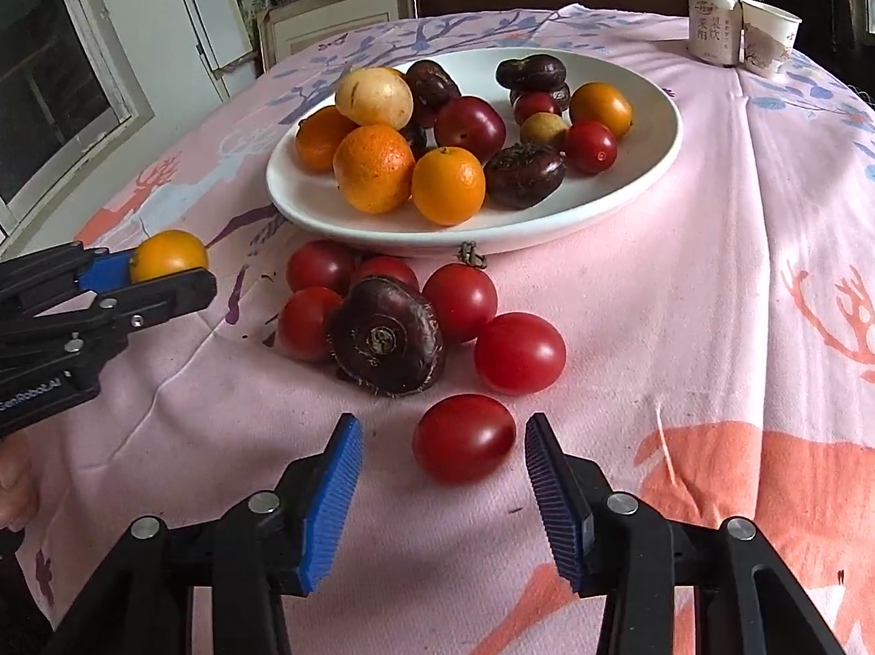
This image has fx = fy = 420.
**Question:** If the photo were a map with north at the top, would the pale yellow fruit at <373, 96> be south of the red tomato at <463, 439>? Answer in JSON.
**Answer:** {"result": "no"}

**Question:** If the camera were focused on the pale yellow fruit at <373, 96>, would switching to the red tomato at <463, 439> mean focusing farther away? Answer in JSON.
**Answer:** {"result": "no"}

